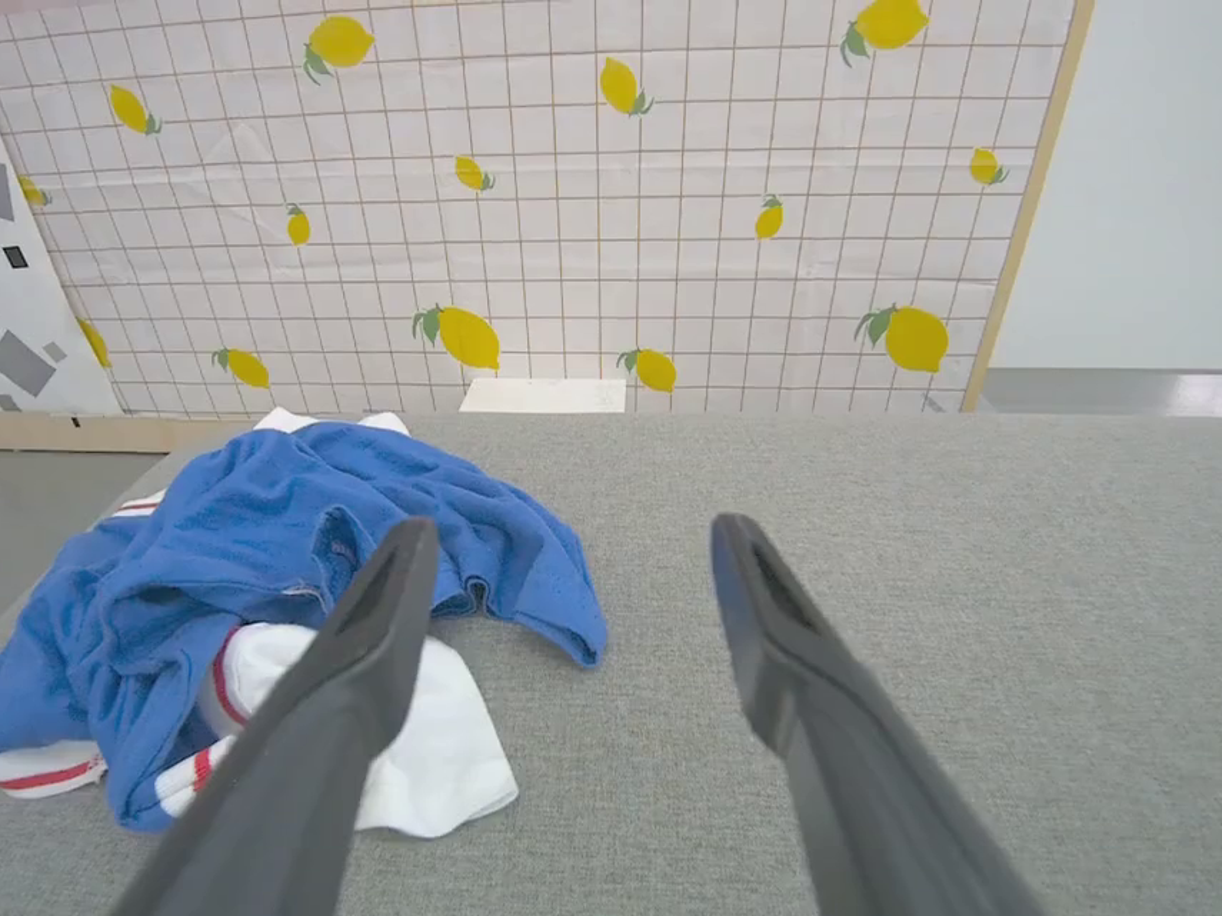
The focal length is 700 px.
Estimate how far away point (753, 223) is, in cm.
83.2
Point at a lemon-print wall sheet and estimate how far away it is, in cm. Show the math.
Position in the image: (666, 195)
Opposite edges: (33, 208), (1019, 208)
Size in pixels = 1019 - 33 = 986 px
Actual size ~ 123.6 cm
Distance = focal length * actual size / size in pixels = 700 * 123.6 / 986 = 87.7 cm
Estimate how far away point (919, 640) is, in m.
0.267
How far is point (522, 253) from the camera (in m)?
0.883
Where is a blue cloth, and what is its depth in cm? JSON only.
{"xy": [279, 512], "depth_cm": 30.9}
